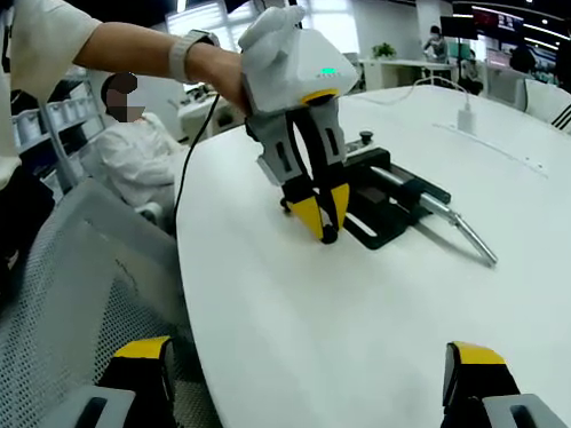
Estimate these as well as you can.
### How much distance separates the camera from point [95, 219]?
It's 22.6 cm away.

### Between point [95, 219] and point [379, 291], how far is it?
approx 31.4 cm

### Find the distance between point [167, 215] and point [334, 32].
Around 500.8 cm.

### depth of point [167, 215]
Roughly 91.3 cm from the viewpoint.

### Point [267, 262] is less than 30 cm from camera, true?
Yep.

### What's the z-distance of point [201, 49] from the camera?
Depth: 19.7 cm.

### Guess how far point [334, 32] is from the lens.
The depth is 390.8 cm.

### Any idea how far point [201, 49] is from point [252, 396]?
Somewhere around 30.8 cm.

